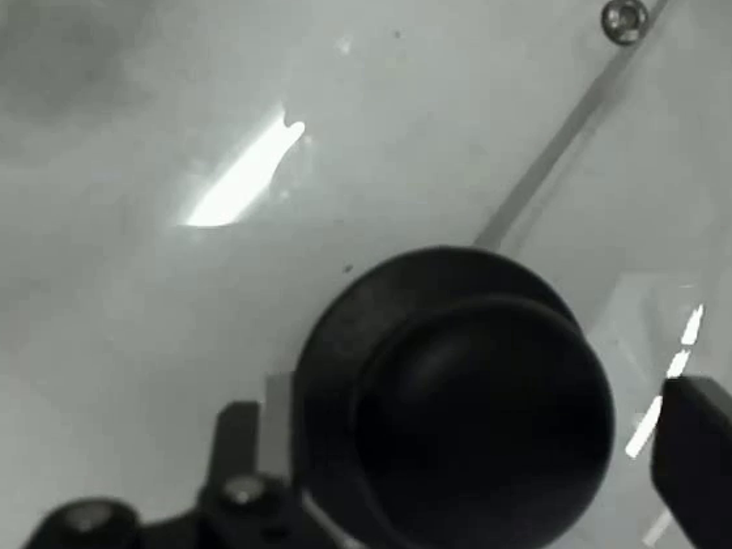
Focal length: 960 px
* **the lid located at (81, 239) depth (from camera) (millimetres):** 202
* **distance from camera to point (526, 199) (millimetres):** 223
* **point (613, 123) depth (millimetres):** 227
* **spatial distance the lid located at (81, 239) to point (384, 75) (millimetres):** 75
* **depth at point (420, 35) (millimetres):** 215
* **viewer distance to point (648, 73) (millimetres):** 228
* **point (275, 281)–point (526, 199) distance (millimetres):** 61
